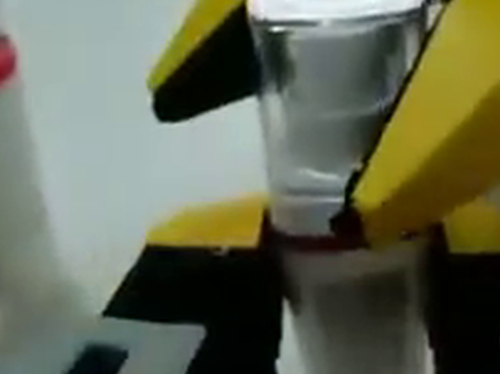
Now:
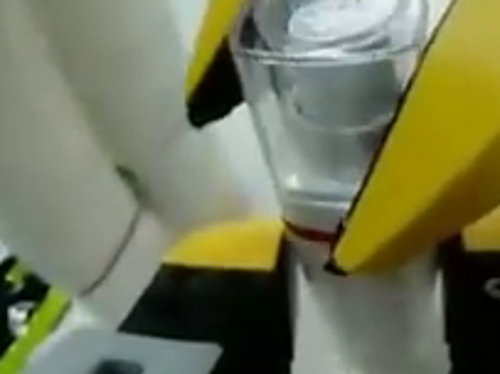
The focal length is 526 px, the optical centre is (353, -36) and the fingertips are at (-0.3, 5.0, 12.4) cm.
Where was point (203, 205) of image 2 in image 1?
[36, 291]
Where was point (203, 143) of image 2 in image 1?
[44, 243]
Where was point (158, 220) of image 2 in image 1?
out of view
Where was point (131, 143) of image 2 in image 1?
out of view
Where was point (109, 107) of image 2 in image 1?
out of view
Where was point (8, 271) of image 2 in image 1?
out of view
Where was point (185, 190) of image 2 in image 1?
[25, 276]
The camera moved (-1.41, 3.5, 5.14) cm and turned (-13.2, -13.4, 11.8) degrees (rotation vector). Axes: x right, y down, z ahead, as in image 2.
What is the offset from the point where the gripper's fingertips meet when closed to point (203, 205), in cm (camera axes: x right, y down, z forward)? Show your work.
Match in image 1: (36, 291)
Lens distortion: too large to triangulate
Depth by eye: about 16.9 cm
Right of the camera: about -5.4 cm
Down from the camera: about 8.7 cm
From the fingertips = (right, down, depth) - fingertips = (-5.4, 8.7, 16.9) - (-0.3, 5.0, 12.4) = (-5.1, 3.7, 4.5) cm
Between the fingers? no
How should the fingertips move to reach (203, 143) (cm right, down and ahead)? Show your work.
Match in image 1: (44, 243)
Lens distortion: too large to triangulate
Depth by eye: about 17.0 cm
Right of the camera: about -5.2 cm
Down from the camera: about 6.2 cm
From the fingertips = (right, down, depth) - fingertips = (-5.2, 6.2, 17.0) - (-0.3, 5.0, 12.4) = (-4.9, 1.2, 4.6) cm
Between the fingers? no
